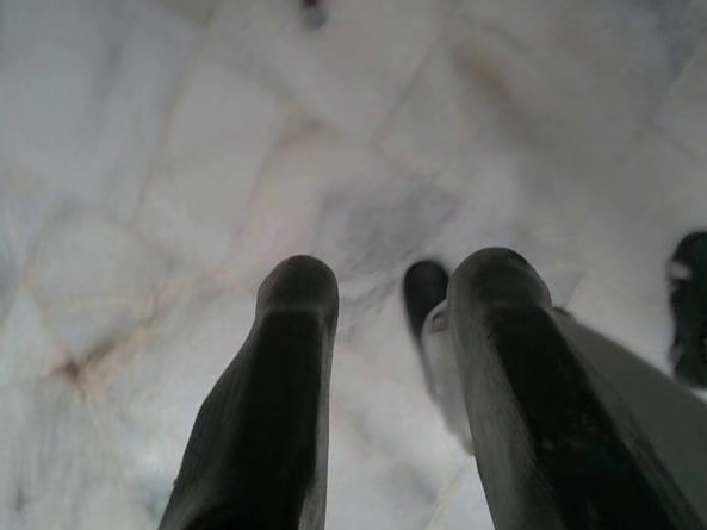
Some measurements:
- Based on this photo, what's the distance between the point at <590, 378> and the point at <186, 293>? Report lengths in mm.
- Approx. 635 mm.
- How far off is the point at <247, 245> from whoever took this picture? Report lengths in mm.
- Approx. 632 mm.
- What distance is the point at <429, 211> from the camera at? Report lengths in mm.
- Approx. 596 mm.
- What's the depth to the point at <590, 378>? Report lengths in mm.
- Approx. 65 mm.
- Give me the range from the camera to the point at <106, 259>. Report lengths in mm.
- Approx. 659 mm.
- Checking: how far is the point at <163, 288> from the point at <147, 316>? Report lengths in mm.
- Approx. 45 mm.
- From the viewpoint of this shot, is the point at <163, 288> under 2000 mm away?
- Yes.
